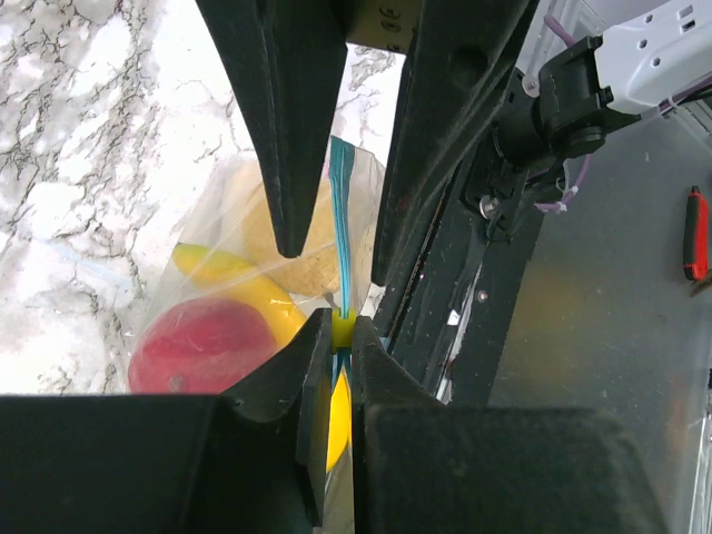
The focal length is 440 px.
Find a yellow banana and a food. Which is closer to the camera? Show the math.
Yellow banana: at (253, 284), depth ~ 23.9 cm
Food: at (208, 342), depth ~ 19.2 cm
Depths: 19.2 < 23.9
Answer: food
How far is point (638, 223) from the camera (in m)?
0.601
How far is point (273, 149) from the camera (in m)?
0.122
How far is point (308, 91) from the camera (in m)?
0.128
